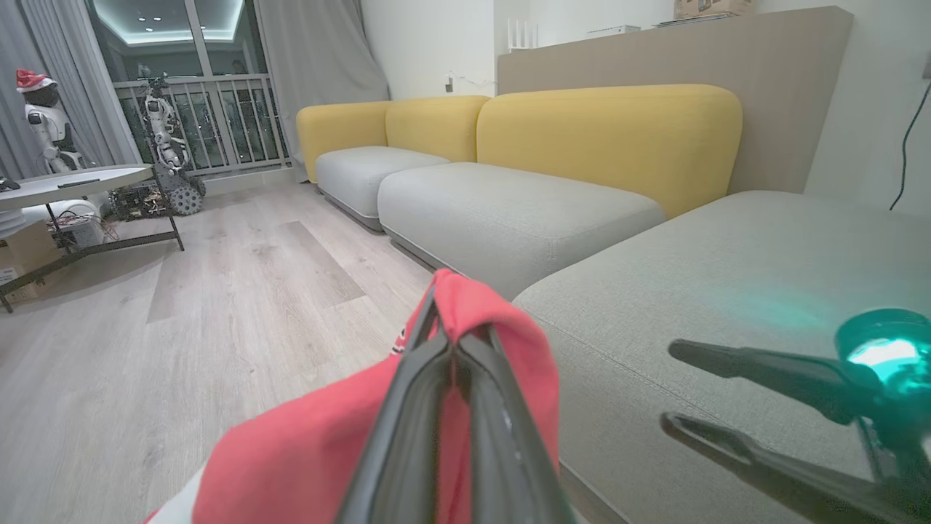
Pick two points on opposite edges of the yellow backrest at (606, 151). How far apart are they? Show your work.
Real span ≈ 123.7 cm
Edges: (477, 151), (736, 151)
Apparent span = 736 - 477 = 259 px
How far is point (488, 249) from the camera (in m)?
1.103
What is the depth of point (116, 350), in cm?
112.8
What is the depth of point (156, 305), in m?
1.399
